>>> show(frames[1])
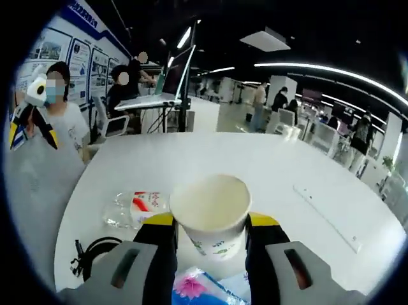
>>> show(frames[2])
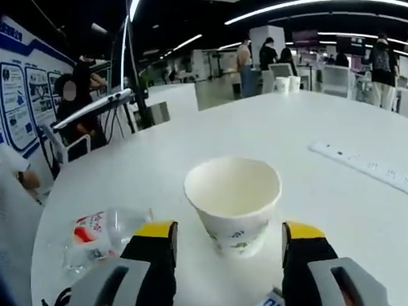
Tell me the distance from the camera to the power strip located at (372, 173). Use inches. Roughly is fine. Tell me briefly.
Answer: Roughly 7 inches from the viewpoint.
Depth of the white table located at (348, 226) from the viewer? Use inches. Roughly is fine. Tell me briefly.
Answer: It's about 5 inches away.
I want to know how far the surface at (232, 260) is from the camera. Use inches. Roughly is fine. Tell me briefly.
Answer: The surface at (232, 260) sits about 5 inches away.
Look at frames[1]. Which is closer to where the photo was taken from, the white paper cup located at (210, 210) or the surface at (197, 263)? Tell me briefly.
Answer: It's the white paper cup located at (210, 210).
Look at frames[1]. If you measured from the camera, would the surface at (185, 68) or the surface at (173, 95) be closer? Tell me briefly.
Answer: The surface at (185, 68), by the look of it.
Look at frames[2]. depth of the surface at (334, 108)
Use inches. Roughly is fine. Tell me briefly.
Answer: Approximately 18 inches.
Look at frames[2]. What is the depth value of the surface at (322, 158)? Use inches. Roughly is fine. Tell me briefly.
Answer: 10 inches from the camera.
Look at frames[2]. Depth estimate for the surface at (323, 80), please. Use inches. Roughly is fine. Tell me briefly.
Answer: Approximately 76 inches.
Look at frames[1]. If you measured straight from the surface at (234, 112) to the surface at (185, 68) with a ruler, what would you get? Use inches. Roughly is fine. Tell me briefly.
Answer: Roughly 189 inches.
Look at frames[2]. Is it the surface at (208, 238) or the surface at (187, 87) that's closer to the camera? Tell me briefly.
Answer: I'd say the surface at (208, 238).
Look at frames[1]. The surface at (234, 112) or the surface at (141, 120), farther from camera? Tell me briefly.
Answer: the surface at (234, 112)
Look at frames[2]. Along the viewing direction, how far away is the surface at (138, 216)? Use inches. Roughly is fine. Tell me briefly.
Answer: Maybe 6 inches.
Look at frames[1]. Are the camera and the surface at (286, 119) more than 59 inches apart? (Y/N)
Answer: Y
